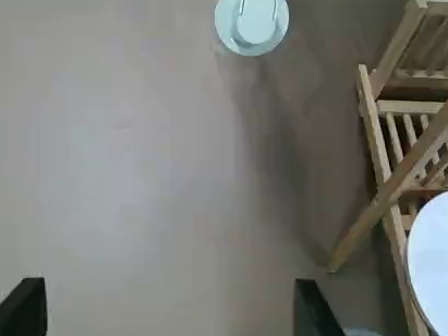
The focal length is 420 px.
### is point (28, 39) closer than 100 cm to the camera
yes

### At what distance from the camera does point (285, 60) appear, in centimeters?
56.2 cm from the camera.

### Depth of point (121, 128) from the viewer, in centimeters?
57.0 cm.

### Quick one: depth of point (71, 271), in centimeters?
Estimated at 61.5 cm.

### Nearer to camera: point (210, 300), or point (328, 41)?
point (328, 41)

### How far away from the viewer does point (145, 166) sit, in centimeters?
Roughly 58.6 cm.

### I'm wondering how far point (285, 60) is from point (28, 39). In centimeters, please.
34.0 cm or so.

